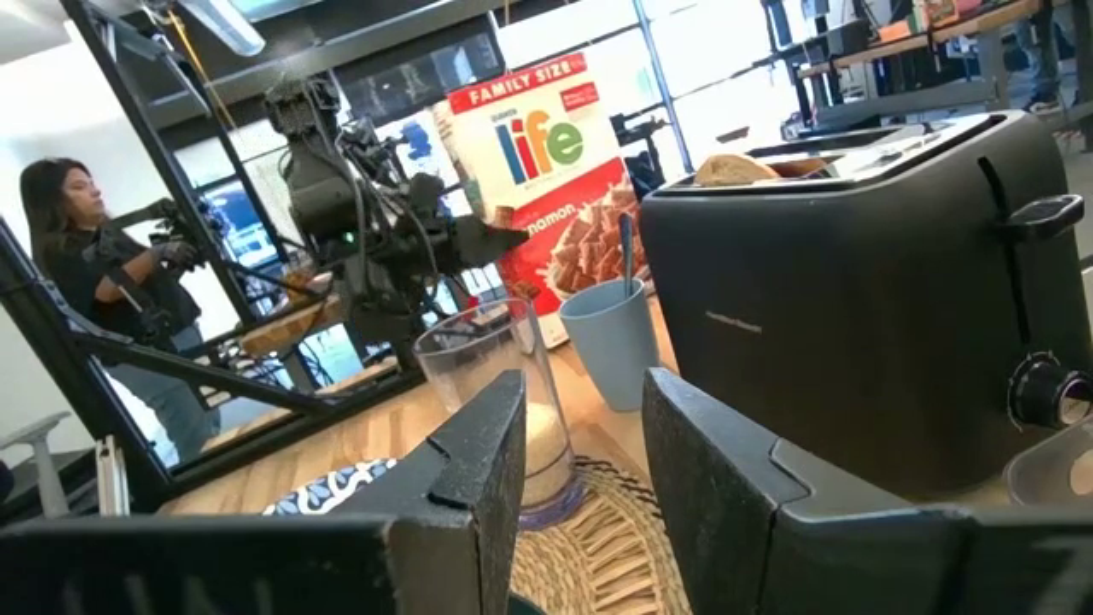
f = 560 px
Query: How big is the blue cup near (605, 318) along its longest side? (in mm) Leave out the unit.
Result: 117
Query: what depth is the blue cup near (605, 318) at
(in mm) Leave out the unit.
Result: 450
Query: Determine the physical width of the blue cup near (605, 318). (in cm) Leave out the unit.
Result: 6.5
